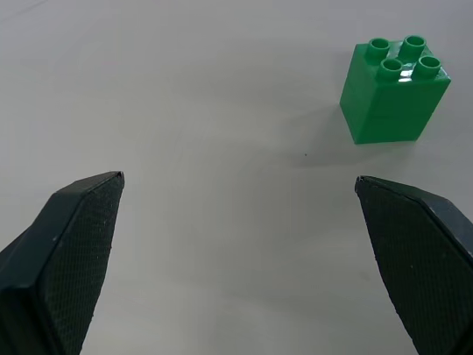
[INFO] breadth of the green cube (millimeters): 50
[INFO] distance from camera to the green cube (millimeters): 155
